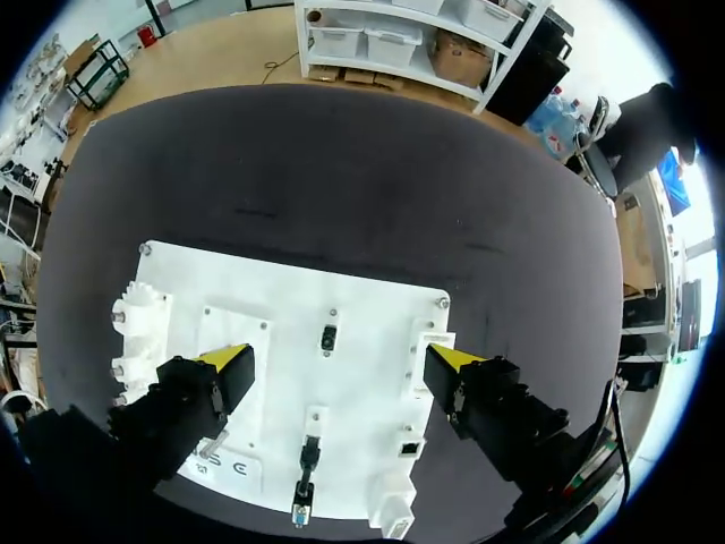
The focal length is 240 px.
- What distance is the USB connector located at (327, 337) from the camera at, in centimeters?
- 15.9 cm
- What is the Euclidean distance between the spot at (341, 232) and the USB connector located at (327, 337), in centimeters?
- 8.5 cm
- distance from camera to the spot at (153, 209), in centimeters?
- 19.0 cm
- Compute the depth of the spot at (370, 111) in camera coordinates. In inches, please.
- 8.9 in
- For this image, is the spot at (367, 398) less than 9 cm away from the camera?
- no
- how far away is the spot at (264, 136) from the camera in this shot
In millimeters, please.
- 211 mm
